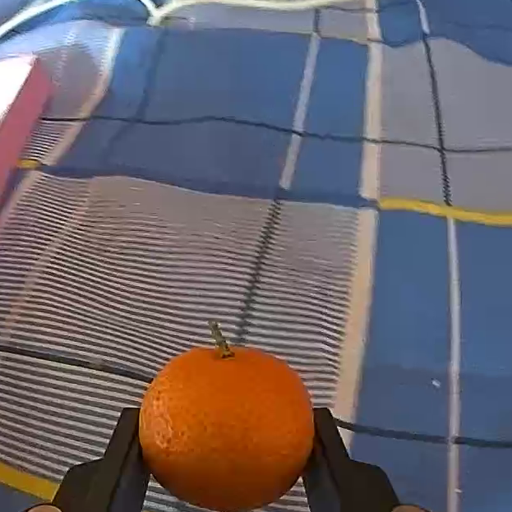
Prompt: Would the orange at (x=223, y=418) go between two walls 3in apart? True or false?
Response: true

Prompt: Compute the depth of the orange at (x=223, y=418) in camera coordinates. Answer in a sentence.
Response: In camera coordinates, the orange at (x=223, y=418) has a depth of 4in.

